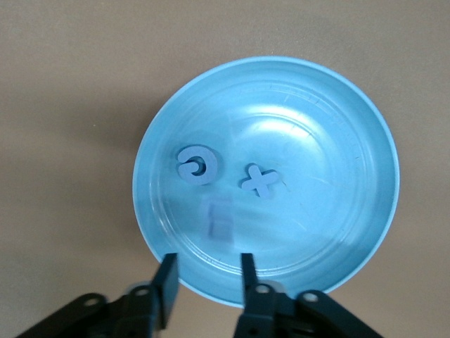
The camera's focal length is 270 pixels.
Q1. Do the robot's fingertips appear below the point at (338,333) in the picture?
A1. no

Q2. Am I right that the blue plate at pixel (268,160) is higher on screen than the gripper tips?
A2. yes

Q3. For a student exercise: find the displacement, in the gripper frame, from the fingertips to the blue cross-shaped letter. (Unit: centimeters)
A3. right: 3.6 centimeters, up: 4.5 centimeters, forward: 5.6 centimeters

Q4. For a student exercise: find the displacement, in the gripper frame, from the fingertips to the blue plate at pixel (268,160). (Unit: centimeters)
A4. right: 4.4 centimeters, up: 6.2 centimeters, forward: 5.5 centimeters

